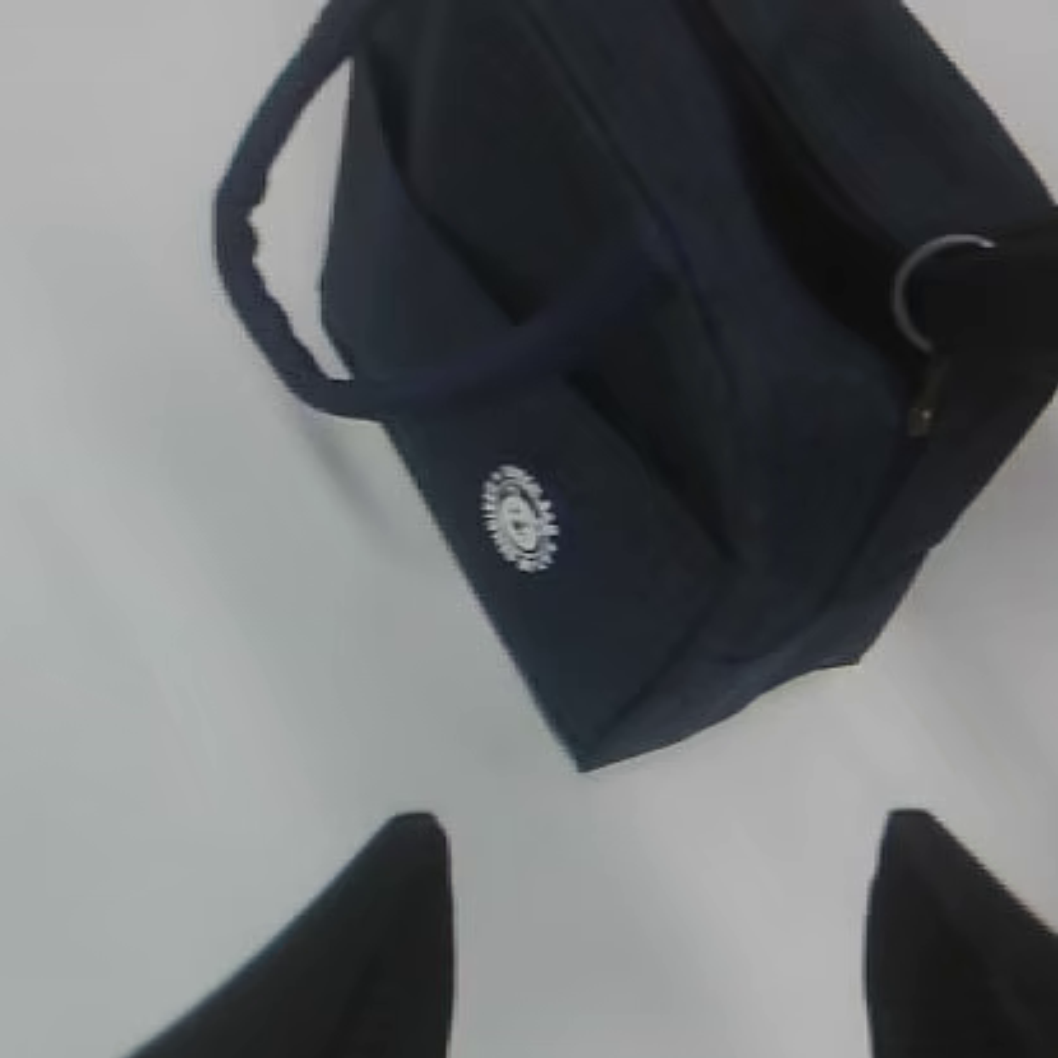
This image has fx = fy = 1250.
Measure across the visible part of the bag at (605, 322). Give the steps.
Real size ≈ 20.9 cm
Edge pixels: (414, 471), (946, 59)
Size in the image = √((946 - 414)² + (471 - 59)²) = 673 px
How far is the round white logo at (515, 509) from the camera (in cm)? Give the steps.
Real size ≈ 3.2 cm
Edge pixels: (497, 472), (545, 568)
Size in the image = √((545 - 497)² + (568 - 472)²) = 107 px
Distance = focal length × real size / size in the image = 1250 × 3.2 / 107 = 37.4 cm
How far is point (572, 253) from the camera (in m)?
0.303
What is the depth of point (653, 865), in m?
0.422
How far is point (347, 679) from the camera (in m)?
0.431
